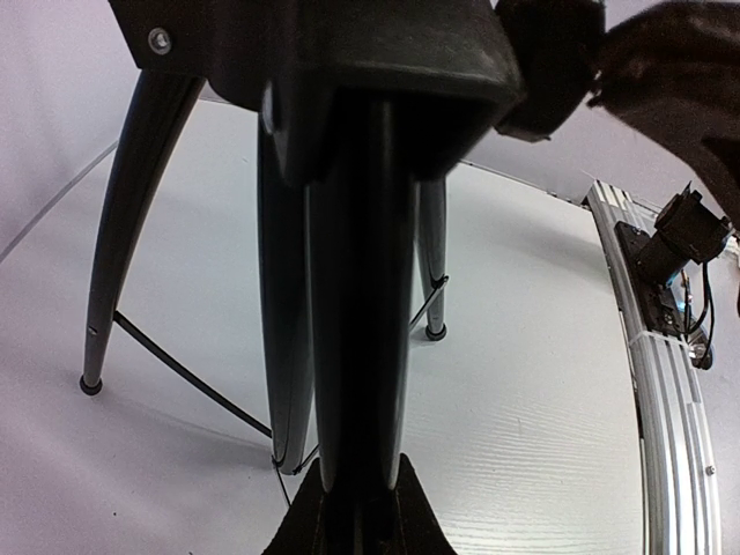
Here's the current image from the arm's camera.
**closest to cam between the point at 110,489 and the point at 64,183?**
The point at 110,489

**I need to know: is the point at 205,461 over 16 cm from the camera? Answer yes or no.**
Yes

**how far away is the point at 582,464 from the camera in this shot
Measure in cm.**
~28.1 cm

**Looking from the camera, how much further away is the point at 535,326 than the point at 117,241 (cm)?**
~27.0 cm

